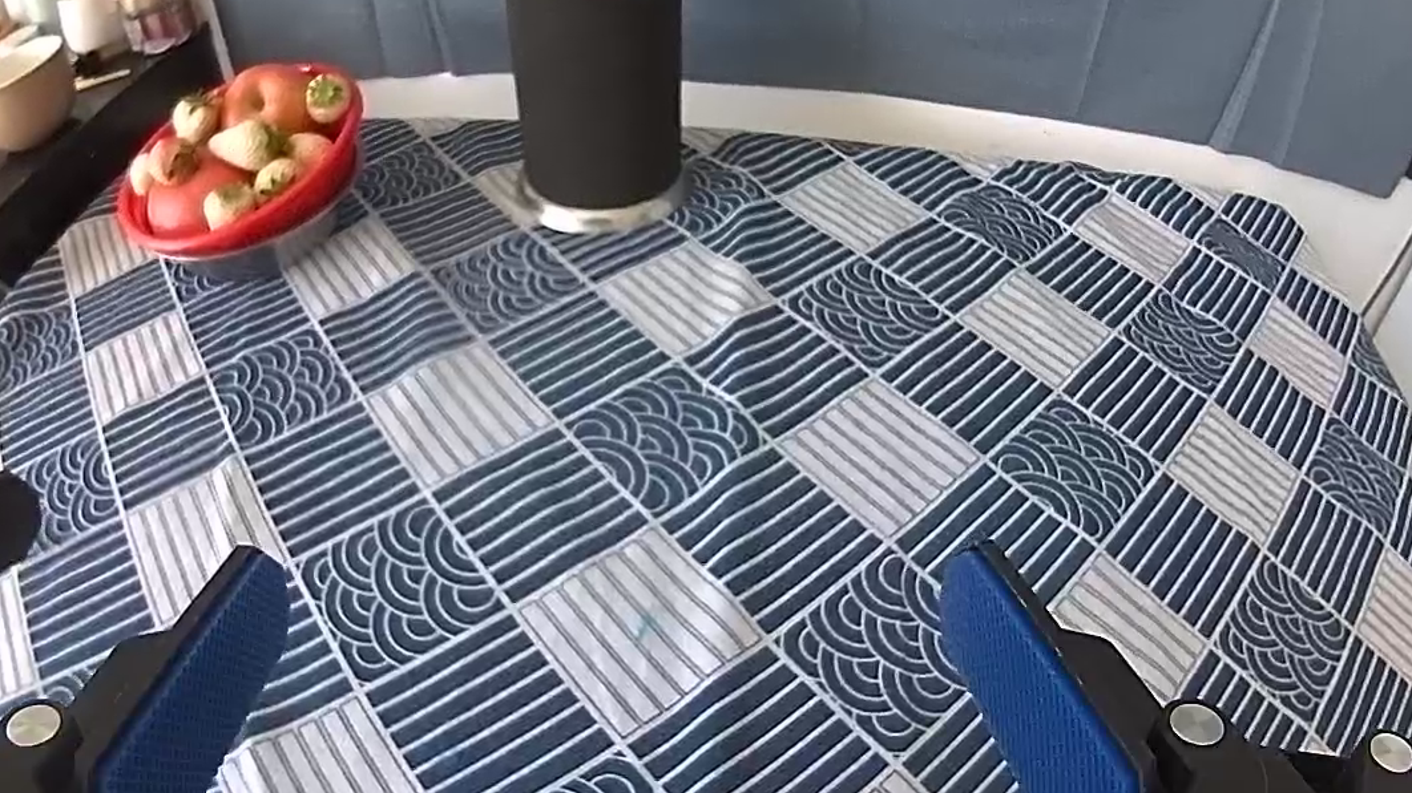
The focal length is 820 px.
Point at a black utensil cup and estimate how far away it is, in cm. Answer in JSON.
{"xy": [594, 55], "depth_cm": 44.9}
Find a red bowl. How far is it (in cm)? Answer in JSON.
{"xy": [307, 199], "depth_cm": 45.8}
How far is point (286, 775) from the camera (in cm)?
27.1
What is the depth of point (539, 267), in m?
0.497
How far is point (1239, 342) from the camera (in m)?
0.410
